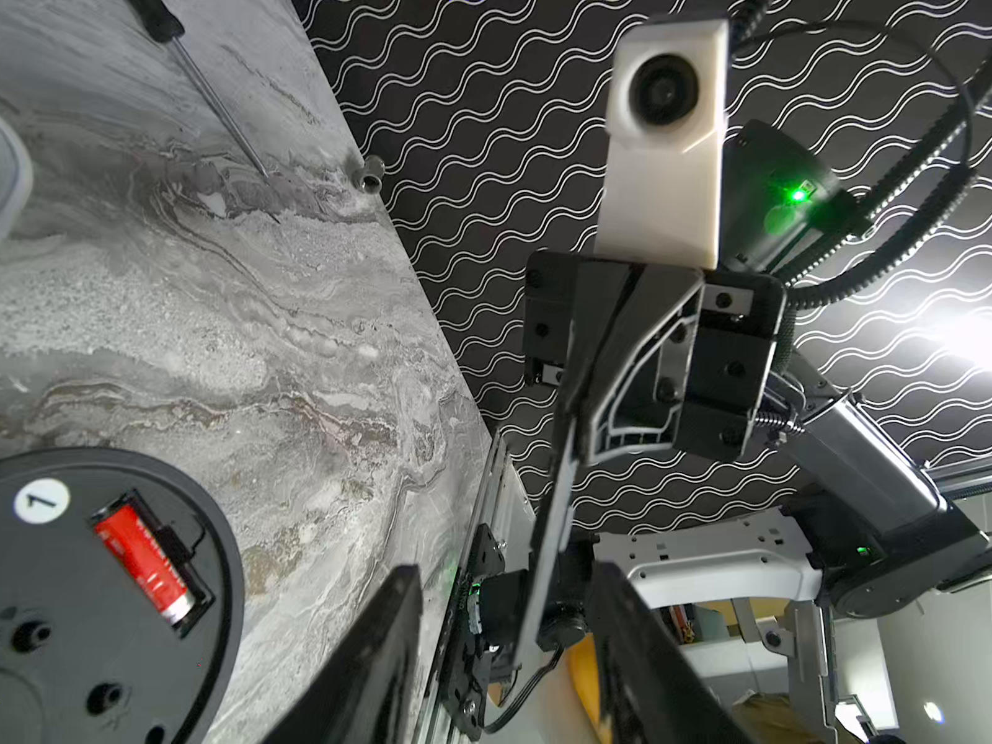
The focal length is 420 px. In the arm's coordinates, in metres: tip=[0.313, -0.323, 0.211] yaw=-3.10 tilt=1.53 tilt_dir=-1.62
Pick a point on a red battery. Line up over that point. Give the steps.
Red battery: pixel (123, 531)
Going straight down, the gripper lands at: (77, 703)
Offset right in the picture ≈ -0.020 m, after correcting for the viewing angle (in raw pixels, the point is right of the landing spot)
Offset up in the picture ≈ 0.043 m
Picture right, in the arm's axes = (cos(yaw), sin(yaw)) = (cos(-3.10), sin(-3.10)) = (-0.999, -0.042)
Picture up, in the arm's axes = (-sin(yaw), cos(yaw)) = (0.042, -0.999)
Move = offset right × picture right + offset up × picture up = -0.020 × (-0.999, -0.042) + 0.043 × (0.042, -0.999) = (0.022, -0.042) m
New position = tip + move = (0.313, -0.323) + (0.022, -0.042) = (0.335, -0.365) m
Length of the move = √(0.022² + (-0.042)²) = 0.047 m
Lined up before the move (within 0.02 m)? 0.047 ≥ 0.02, so no
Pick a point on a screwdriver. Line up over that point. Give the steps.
Screwdriver: pixel (165, 26)
Going straight down, the gripper lands at: (77, 703)
Offset right in the picture ≈ -0.208 m, after correcting for the viewing angle (in raw pixels, the point is right of the landing spot)
Offset up in the picture ≈ 0.316 m
Picture right, in the arm's axes = (cos(yaw), sin(yaw)) = (cos(-3.10), sin(-3.10)) = (-0.999, -0.042)
Picture up, in the arm's axes = (-sin(yaw), cos(yaw)) = (0.042, -0.999)
Move = offset right × picture right + offset up × picture up = -0.208 × (-0.999, -0.042) + 0.316 × (0.042, -0.999) = (0.221, -0.307) m
New position = tip + move = (0.313, -0.323) + (0.221, -0.307) = (0.534, -0.630) m
Length of the move = √(0.221² + (-0.307)²) = 0.378 m
Lined up before the move (within 0.02 m)? 0.378 ≥ 0.02, so no
